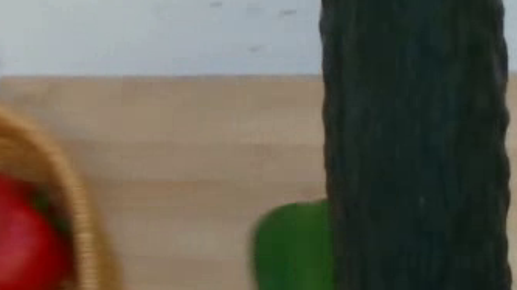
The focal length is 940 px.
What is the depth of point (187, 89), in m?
0.58
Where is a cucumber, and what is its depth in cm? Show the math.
Position in the image: (410, 25)
Edges: (334, 250), (506, 246)
Apparent size = √((506 − 334)² + (250 − 246)²) = 172 px
True size ≈ 2.7 cm
Depth = focal length × true size ÷ apparent size = 940 × 2.7 ÷ 172 = 14.8 cm
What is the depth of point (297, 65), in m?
0.57
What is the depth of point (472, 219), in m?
0.14
